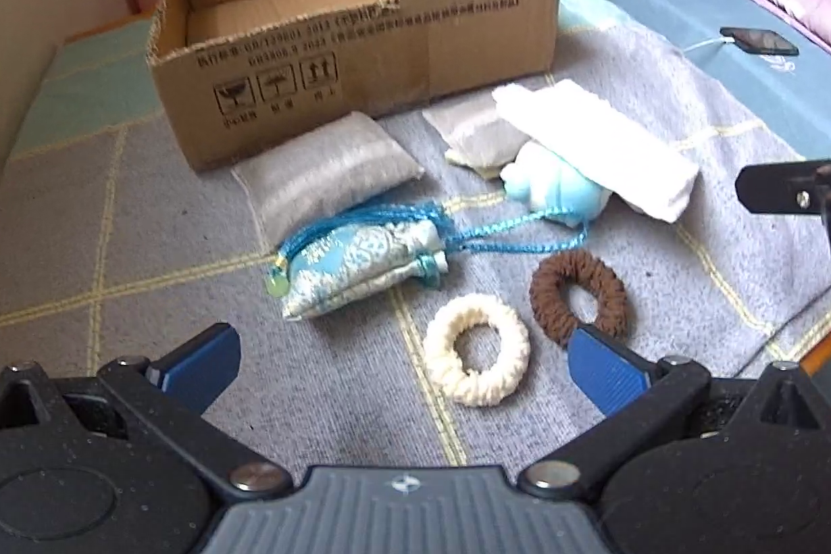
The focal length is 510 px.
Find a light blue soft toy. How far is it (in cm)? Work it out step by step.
Location: (552, 184)
Edge pixels: (511, 162), (595, 218)
Size in pixels = sqrt((595 - 511)**2 + (218 - 162)**2) = 101 px
True size ~ 4.9 cm
Distance = focal length * true size / size in pixels = 510 * 4.9 / 101 = 24.7 cm
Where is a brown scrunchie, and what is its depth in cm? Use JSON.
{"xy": [577, 293], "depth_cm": 21.7}
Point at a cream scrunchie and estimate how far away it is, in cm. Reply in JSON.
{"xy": [477, 359], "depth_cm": 19.9}
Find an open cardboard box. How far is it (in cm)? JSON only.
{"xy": [342, 53], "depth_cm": 27.2}
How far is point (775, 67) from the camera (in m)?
0.611
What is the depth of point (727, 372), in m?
0.179
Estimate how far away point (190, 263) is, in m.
0.239
